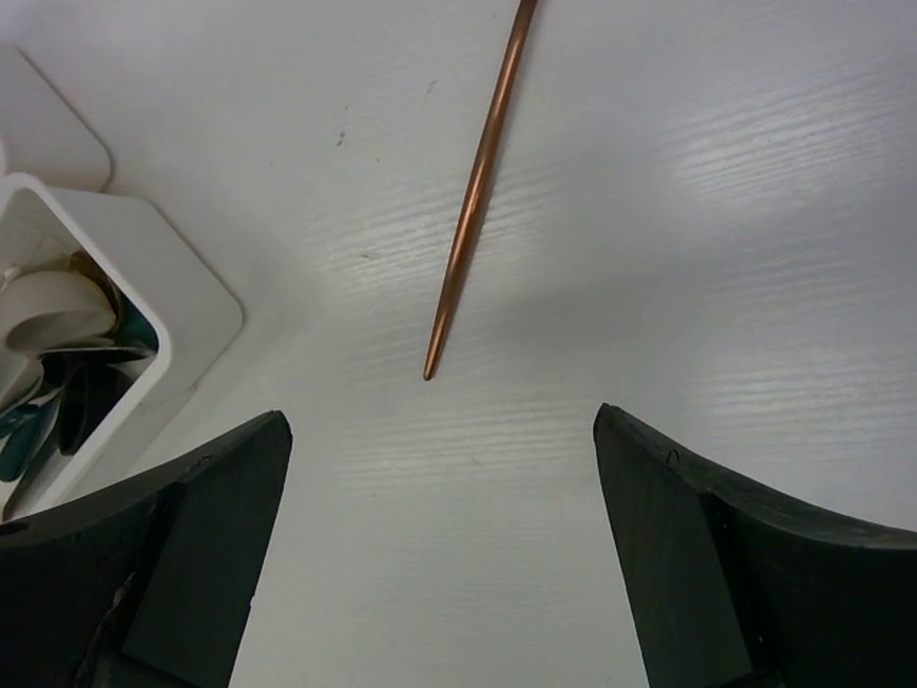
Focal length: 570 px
If you read the image row by row starting at the top edge, which of the cream spoon near (50,307) or the copper spoon near (473,201) comes up first?
the copper spoon
If you slide a sheet of paper up over the printed photo from its bottom edge, which of the cream spoon near (50,307) or the copper spoon near (473,201) gets hidden first?
the cream spoon
With the camera held level facing north, which way from centre lies the cream spoon near (50,307), east or west?
west
After swapping the cream spoon near (50,307) with the copper spoon near (473,201), is the cream spoon near (50,307) on the right or left side of the copper spoon near (473,201), as seen by the camera?
right
